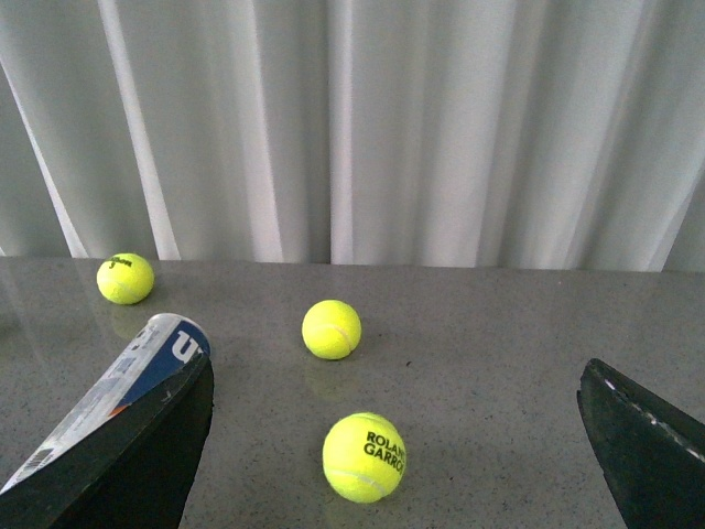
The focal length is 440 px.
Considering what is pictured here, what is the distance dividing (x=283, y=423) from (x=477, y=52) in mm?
499

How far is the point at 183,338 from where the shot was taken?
1.412 ft

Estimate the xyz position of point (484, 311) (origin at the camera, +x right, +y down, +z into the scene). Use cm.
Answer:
(18.2, 5.7, 60.8)

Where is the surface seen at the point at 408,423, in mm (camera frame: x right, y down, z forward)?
(54, 151, 430)

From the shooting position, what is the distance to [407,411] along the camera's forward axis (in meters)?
0.44

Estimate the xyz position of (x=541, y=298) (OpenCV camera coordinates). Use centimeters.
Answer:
(27.6, 4.1, 64.1)

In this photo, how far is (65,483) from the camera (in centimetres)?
6.2

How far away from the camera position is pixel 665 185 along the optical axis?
644 millimetres

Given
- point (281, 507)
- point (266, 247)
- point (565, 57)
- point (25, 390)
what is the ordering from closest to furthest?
point (281, 507)
point (25, 390)
point (565, 57)
point (266, 247)

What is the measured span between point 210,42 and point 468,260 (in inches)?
19.36

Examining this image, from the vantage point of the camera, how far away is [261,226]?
686 mm

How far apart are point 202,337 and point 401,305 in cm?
27.4

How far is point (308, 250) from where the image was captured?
0.73m

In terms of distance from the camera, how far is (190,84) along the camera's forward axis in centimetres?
58.5

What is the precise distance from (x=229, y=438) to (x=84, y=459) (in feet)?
1.23

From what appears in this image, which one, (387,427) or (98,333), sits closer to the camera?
(387,427)

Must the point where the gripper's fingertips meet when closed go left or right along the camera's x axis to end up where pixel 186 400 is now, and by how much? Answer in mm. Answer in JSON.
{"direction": "left", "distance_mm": 40}

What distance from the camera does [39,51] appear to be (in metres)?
0.55

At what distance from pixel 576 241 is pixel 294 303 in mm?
463

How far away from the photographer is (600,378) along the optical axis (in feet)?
0.30

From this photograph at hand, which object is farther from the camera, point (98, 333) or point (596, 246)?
point (596, 246)

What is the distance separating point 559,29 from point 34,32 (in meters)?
0.66

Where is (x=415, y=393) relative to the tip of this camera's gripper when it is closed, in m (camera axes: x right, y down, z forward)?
(0.059, 0.109, 0.366)

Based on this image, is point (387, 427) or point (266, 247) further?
point (266, 247)

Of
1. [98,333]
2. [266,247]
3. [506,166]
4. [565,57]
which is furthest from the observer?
[266,247]

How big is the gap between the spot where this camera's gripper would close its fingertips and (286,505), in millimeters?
309

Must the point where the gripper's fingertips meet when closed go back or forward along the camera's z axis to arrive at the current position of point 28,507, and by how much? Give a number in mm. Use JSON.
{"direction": "back", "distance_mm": 42}
